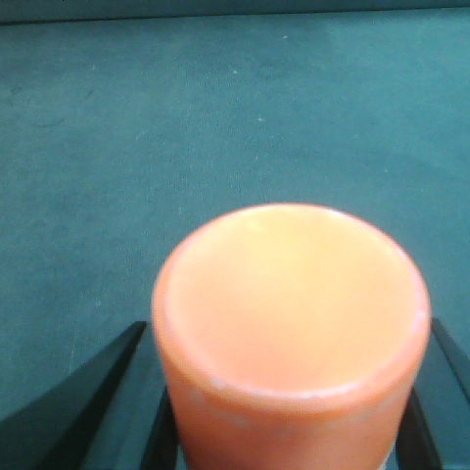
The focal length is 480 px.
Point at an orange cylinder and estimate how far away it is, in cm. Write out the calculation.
Location: (291, 307)
Endpoints: (156, 336), (427, 336)
Span in the image = 427 − 156 = 271 px
Actual span ≈ 4.4 cm
Distance from the camera = focal length × actual span ÷ span in the image = 480 × 4.4 ÷ 271 = 7.8 cm
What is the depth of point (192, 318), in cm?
7.9
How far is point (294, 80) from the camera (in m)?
0.713
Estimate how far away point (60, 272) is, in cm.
46.4
